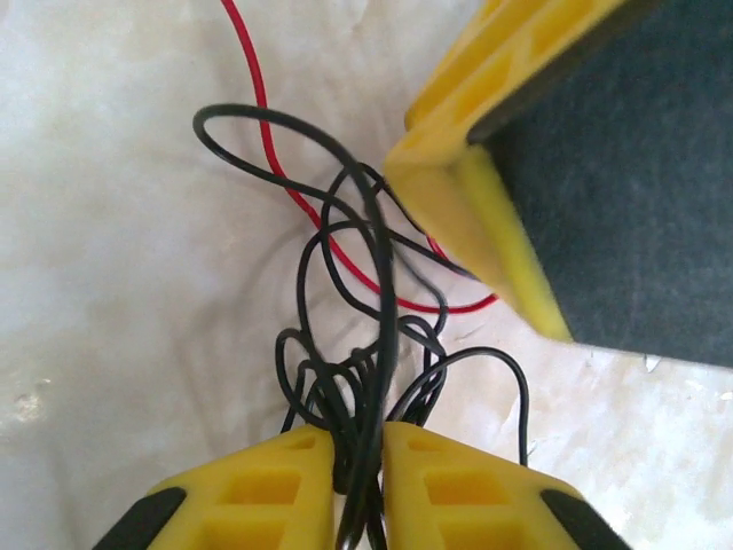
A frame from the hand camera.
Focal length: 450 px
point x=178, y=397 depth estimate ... 9.2 cm
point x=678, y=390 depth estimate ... 15.9 cm
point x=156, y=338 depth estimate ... 9.0 cm
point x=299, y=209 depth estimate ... 10.3 cm
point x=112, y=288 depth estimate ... 8.7 cm
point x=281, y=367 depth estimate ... 9.9 cm
